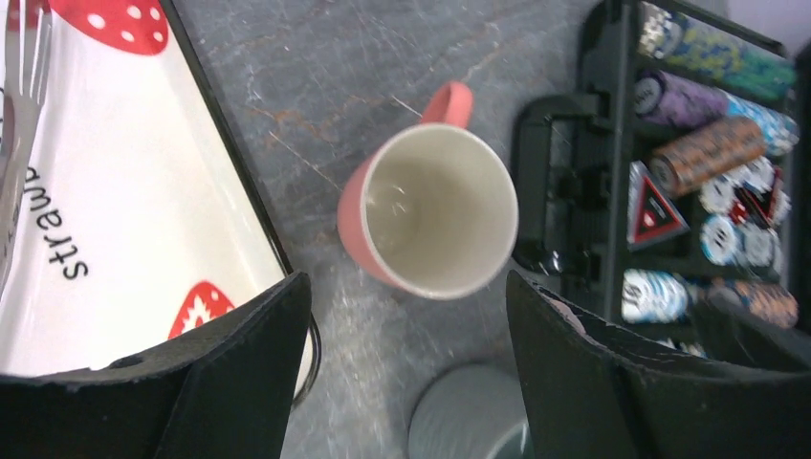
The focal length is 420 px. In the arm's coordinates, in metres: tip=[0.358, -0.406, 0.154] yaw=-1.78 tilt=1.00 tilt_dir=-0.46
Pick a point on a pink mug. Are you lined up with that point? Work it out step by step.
Pink mug: pixel (429, 203)
Going straight down, the gripper lands at: (333, 272)
Offset right in the image: about 0.060 m
Offset up in the image: about 0.046 m
Image right, in the arm's axes = (cos(yaw), sin(yaw)) = (cos(-1.78), sin(-1.78)) = (-0.208, -0.978)
Image up, in the arm's axes = (-sin(yaw), cos(yaw)) = (0.978, -0.208)
Move = offset right * image right + offset up * image up = 0.060 * (-0.208, -0.978) + 0.046 * (0.978, -0.208) = (0.033, -0.068) m
Goal = tip + move = (0.358, -0.406) + (0.033, -0.068) = (0.391, -0.474) m
Distance to move = sqrt(0.033^2 + (-0.068)^2) = 0.076 m
Lined up (within 0.02 m)? 0.076 >= 0.02, so no
